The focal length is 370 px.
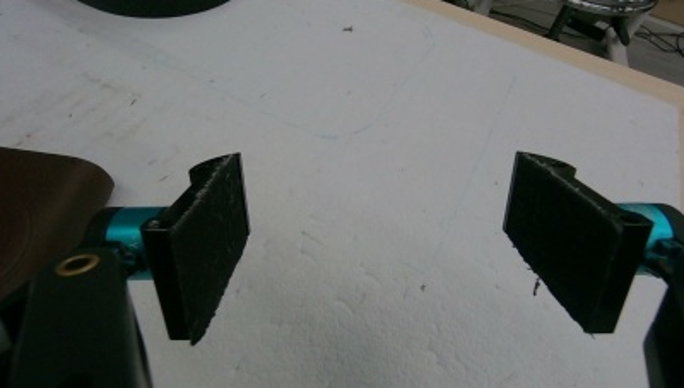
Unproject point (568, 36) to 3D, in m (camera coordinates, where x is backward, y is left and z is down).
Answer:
(-1.649, -1.019, -0.708)

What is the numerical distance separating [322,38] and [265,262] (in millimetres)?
204

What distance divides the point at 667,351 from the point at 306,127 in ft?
0.660

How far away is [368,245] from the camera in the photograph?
187 millimetres

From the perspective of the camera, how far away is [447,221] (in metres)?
0.200

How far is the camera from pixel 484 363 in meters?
0.156

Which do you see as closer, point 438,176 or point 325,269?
point 325,269

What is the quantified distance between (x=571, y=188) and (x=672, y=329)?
0.032 metres

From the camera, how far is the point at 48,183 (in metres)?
0.164

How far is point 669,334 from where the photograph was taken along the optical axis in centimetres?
6.7

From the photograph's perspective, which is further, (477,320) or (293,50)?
(293,50)

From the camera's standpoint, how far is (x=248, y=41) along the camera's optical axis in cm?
29.1

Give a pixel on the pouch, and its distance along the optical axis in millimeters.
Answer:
[28,214], 154 millimeters

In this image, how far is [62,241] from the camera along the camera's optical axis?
0.156 meters

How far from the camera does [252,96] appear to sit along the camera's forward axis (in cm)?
25.0

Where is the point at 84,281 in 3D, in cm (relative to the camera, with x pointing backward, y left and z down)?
(-6.3, 4.4, 1.5)

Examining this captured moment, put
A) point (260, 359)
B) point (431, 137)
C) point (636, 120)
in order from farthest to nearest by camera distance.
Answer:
point (636, 120)
point (431, 137)
point (260, 359)

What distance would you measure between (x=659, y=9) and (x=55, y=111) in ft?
7.767
